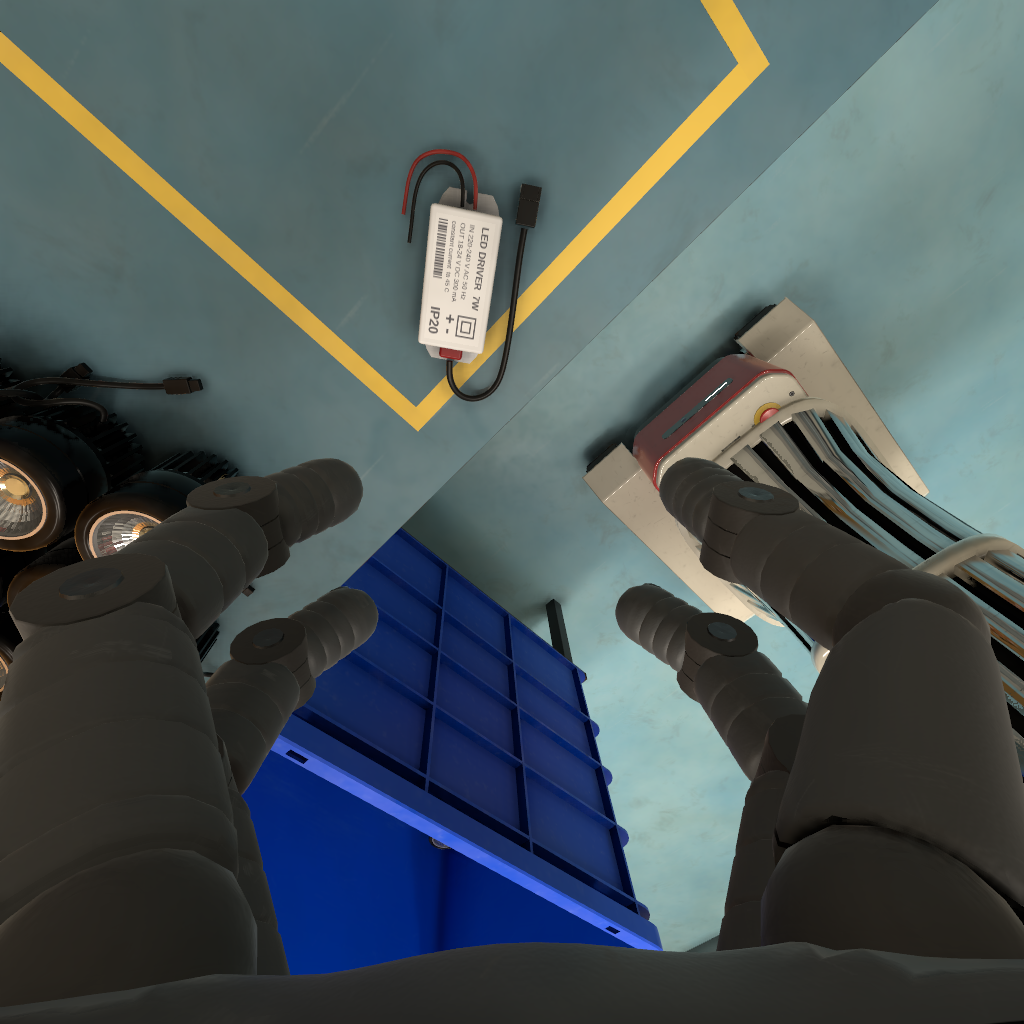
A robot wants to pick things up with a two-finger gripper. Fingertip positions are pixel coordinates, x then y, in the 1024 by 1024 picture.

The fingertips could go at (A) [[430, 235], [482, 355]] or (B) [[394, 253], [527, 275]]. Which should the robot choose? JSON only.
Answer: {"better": "B", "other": "finger_hits_object"}

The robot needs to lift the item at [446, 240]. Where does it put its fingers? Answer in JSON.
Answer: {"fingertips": [[404, 270], [514, 290]]}

